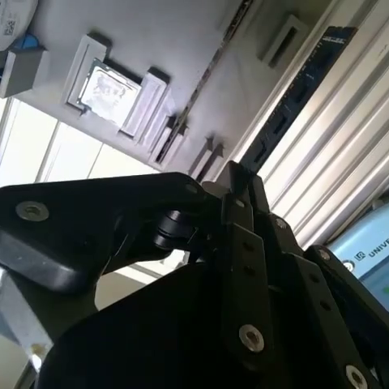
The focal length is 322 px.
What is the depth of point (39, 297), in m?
0.07
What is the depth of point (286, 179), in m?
0.30
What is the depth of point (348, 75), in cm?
25.6
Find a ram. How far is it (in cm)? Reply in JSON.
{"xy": [294, 97], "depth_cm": 13.7}
